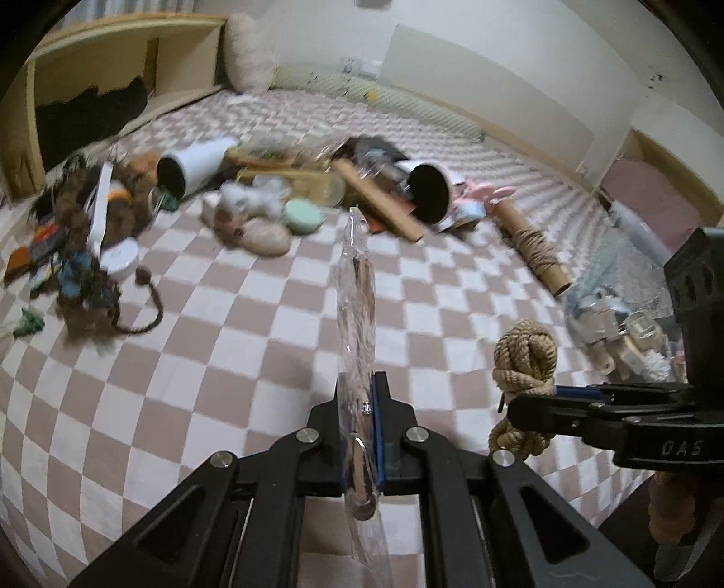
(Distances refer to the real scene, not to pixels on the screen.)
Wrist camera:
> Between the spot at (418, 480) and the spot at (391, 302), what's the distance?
22.0 centimeters.
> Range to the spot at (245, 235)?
27.1 centimeters.
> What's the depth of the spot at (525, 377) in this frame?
12.5 centimeters.
